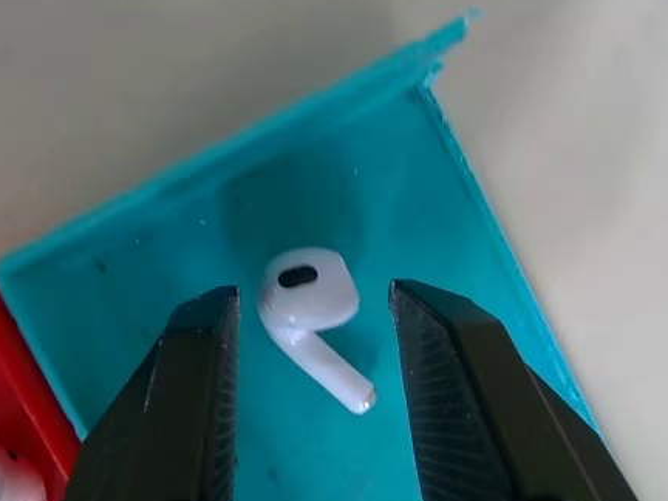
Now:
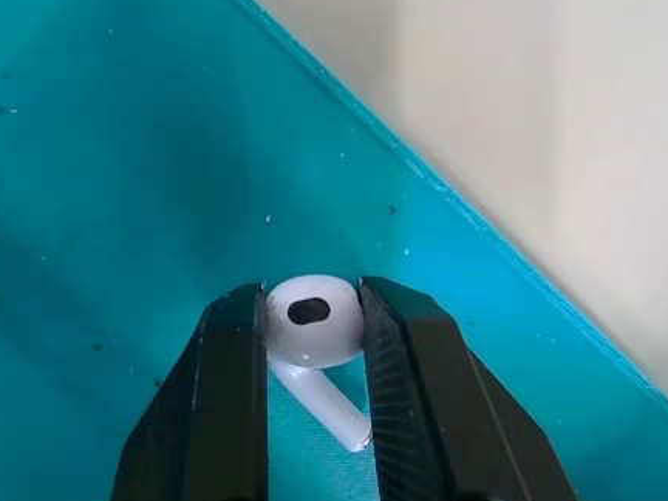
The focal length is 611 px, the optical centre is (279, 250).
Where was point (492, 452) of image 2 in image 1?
on the gripper
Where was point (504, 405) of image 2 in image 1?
on the gripper
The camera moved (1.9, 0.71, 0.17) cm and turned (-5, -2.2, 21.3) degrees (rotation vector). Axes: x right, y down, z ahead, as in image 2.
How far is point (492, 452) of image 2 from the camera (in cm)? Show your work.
In image 1: it moves with the camera, so can't triangulate
Depth by eye ~ 6.3 cm
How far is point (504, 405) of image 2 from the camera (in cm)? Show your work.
In image 1: it moves with the camera, so can't triangulate
Depth by eye ~ 6.9 cm
